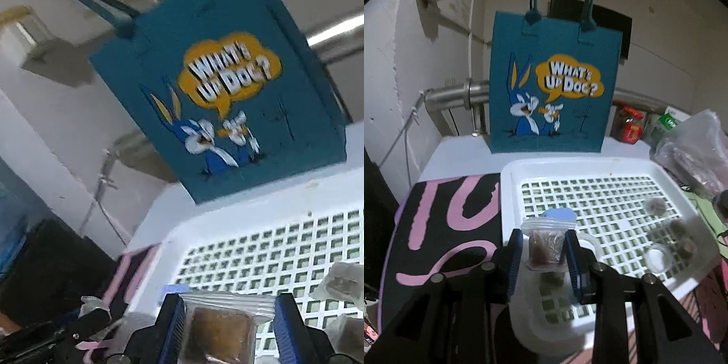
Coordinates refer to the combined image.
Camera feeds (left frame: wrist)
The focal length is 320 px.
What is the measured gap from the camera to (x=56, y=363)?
18.9cm

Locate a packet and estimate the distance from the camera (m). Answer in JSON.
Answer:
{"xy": [219, 334], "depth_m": 0.103}

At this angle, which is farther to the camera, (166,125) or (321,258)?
(166,125)

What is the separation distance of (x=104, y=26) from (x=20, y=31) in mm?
278

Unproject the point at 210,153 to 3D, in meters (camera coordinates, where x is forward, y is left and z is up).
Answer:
(0.462, -0.042, 0.042)

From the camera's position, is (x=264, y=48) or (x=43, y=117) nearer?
(x=264, y=48)

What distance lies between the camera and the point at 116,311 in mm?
413

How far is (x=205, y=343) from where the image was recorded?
10.3 centimetres

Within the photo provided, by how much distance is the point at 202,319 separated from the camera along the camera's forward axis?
110mm

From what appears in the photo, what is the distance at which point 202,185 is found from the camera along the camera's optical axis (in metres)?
0.496

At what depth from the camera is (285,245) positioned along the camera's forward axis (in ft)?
0.943

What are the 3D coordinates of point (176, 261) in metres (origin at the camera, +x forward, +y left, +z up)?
(0.387, 0.007, -0.099)

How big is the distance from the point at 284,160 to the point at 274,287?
0.667ft

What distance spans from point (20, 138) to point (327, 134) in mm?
534

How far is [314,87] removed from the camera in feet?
1.097

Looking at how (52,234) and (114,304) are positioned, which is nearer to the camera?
(114,304)

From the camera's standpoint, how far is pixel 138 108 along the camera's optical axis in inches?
17.92

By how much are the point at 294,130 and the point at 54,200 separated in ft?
1.641
